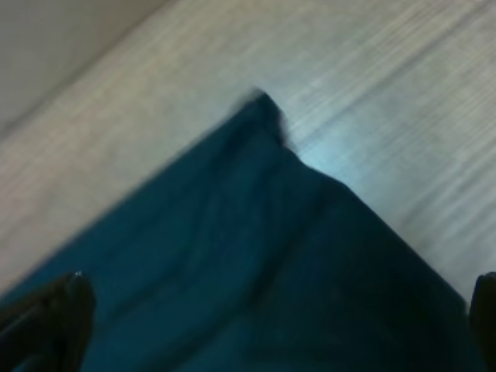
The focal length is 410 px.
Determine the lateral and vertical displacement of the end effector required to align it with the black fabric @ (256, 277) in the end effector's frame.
In the tool frame, pointing the fingers straight at the black fabric @ (256, 277) calls for a shift of 2.0 cm to the left and 13.9 cm down.
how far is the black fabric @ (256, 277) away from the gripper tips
The fingertips are 21.0 cm from the black fabric @ (256, 277).
